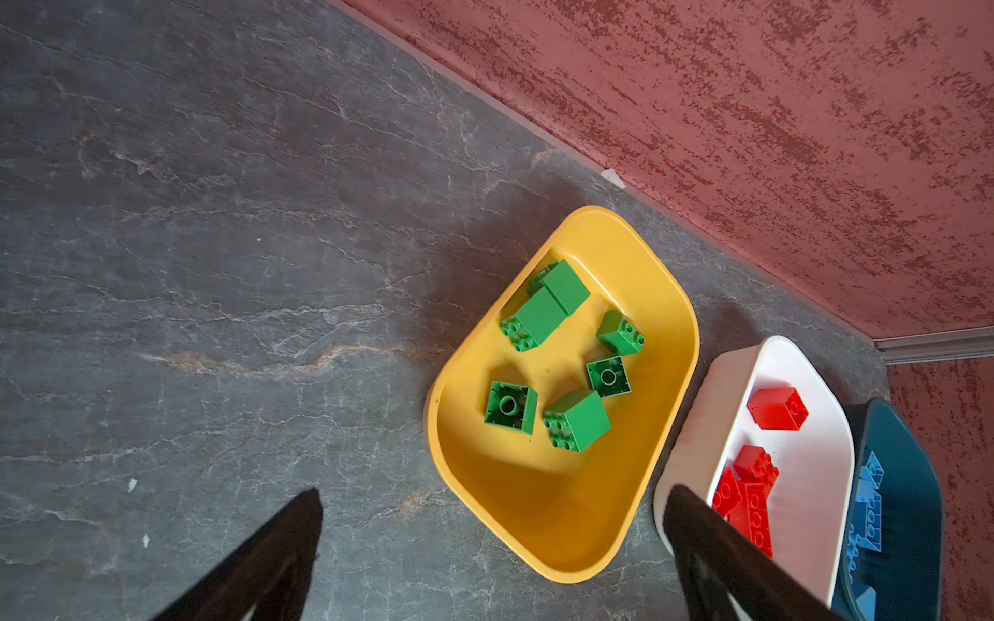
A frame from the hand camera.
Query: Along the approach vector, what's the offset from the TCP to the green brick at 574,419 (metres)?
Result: 0.15 m
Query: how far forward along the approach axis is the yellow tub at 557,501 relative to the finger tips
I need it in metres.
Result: 0.12 m
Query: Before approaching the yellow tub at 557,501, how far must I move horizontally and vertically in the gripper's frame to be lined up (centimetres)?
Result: Right by 5 cm / down by 17 cm
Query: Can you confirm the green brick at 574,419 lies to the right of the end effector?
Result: Yep
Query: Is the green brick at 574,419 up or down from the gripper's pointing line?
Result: Down
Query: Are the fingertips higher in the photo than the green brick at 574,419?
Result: Nope
